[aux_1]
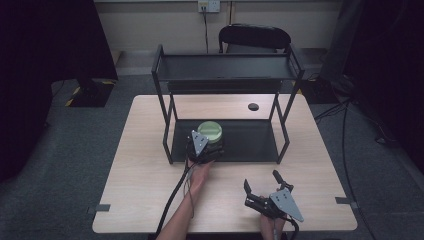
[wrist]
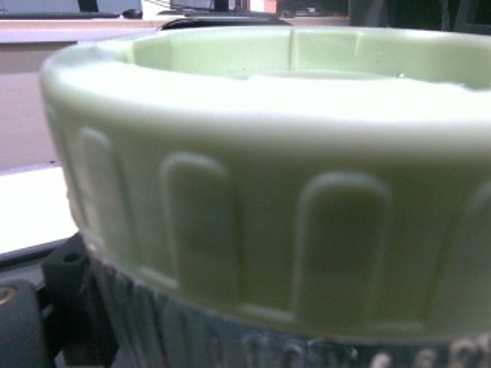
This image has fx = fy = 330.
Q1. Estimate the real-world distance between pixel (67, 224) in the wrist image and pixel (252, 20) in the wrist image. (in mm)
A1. 692

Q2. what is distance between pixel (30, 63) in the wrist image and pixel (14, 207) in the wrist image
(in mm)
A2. 1125

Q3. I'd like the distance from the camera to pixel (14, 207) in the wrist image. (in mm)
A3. 285

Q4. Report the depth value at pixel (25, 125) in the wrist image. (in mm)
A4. 1248

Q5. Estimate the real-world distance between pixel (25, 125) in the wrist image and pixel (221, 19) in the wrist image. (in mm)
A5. 887

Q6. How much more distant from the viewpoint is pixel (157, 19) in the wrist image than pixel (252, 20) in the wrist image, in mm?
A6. 538

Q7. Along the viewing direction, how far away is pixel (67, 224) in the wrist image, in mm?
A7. 258

